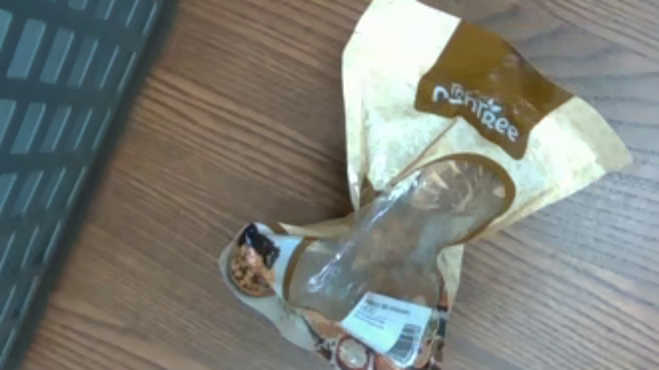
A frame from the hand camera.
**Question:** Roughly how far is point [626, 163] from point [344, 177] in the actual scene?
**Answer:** About 16.1 cm

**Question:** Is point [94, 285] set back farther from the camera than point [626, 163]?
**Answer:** Yes

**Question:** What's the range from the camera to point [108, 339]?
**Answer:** About 43.7 cm

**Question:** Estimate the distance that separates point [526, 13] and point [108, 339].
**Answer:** About 33.5 cm

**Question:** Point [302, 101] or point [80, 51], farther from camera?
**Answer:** Point [302, 101]

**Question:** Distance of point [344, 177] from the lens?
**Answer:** About 39.7 cm

